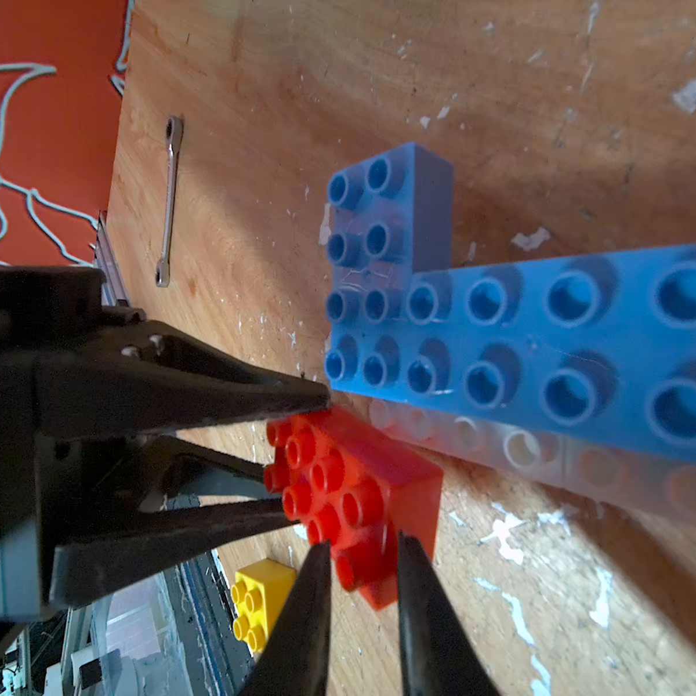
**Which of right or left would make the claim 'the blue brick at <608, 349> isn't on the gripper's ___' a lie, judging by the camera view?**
right

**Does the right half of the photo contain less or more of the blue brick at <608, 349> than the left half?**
more

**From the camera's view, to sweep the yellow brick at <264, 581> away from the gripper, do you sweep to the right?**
no

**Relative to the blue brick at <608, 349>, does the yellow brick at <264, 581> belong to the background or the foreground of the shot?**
the background

